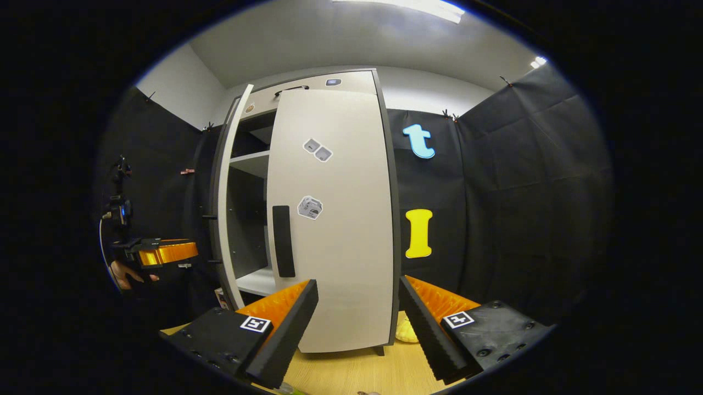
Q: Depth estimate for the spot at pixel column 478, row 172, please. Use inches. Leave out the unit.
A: 36.2
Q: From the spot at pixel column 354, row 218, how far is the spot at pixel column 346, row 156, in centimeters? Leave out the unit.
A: 15.8
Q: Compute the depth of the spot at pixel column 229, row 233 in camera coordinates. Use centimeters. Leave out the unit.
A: 44.6
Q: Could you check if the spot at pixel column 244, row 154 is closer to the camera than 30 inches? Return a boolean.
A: true
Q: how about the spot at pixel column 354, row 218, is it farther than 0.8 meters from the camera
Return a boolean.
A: false
